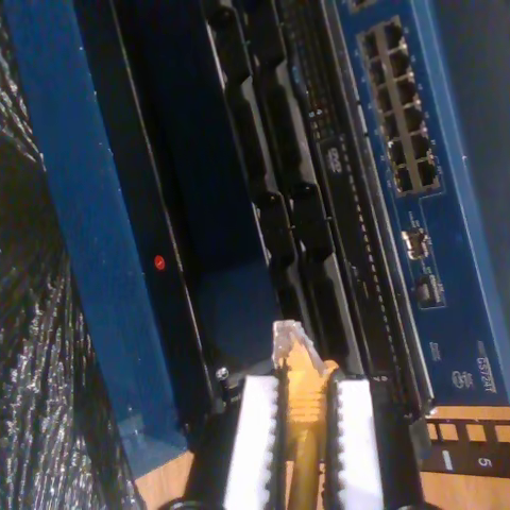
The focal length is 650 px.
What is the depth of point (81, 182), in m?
0.460
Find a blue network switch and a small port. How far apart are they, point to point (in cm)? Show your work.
Blue network switch: at (486, 174), depth ≈ 34.4 cm
Small port: at (414, 238), depth ≈ 34.0 cm
Difference in the image plane ≈ 5.1 cm
Depth difference = 34.4 - 34.0 = 0.4 cm
Total distance = √(difference in the image plane² + depth difference²) = √(5.1² + 0.4²) = 5.1 cm
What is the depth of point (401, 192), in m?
0.341
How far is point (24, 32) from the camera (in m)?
0.438
